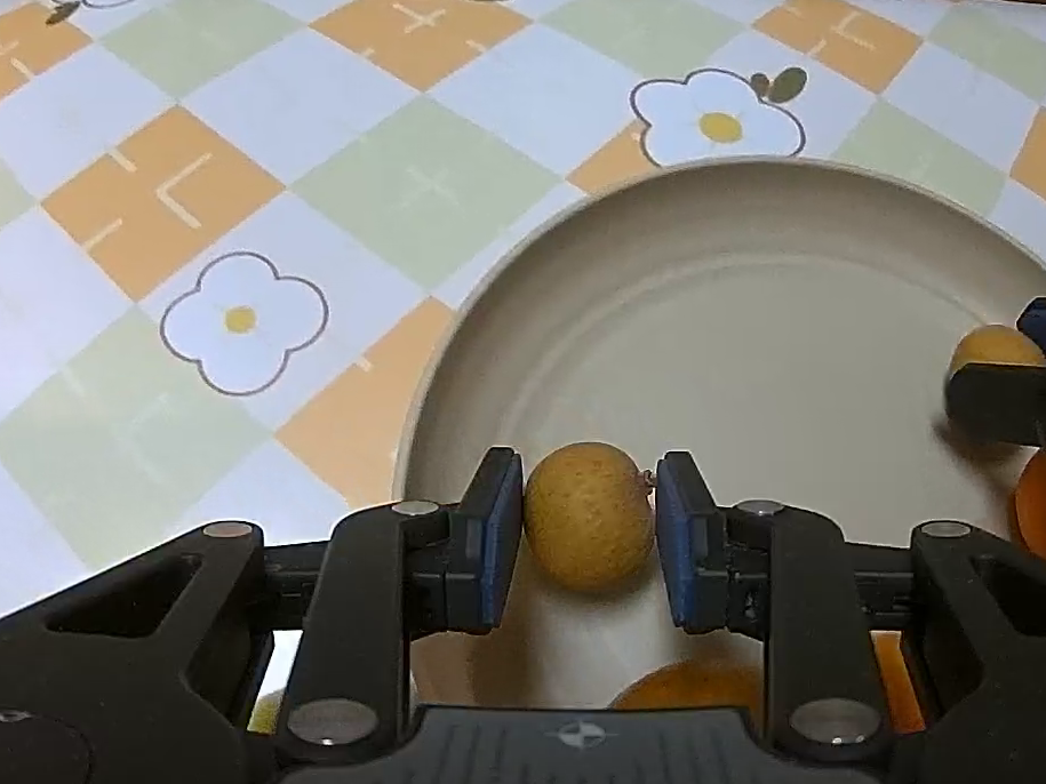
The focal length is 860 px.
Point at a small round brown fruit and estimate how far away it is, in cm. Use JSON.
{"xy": [587, 493], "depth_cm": 15.6}
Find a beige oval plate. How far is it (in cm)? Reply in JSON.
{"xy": [764, 317], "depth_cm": 21.9}
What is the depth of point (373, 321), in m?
0.213
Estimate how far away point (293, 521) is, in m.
0.179
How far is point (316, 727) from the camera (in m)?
0.060
